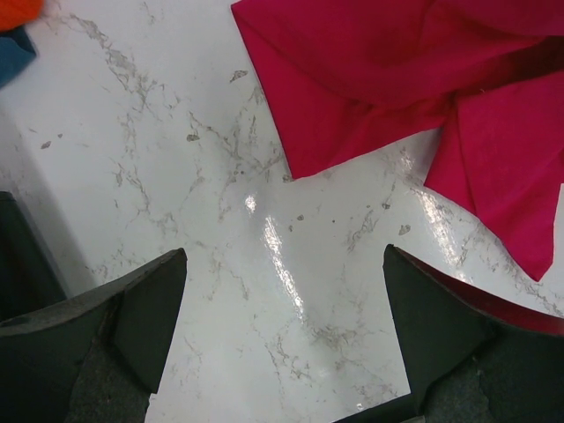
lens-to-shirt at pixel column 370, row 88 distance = 25 cm
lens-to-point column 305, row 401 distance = 31 cm
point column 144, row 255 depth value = 30 cm
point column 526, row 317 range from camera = 7 cm
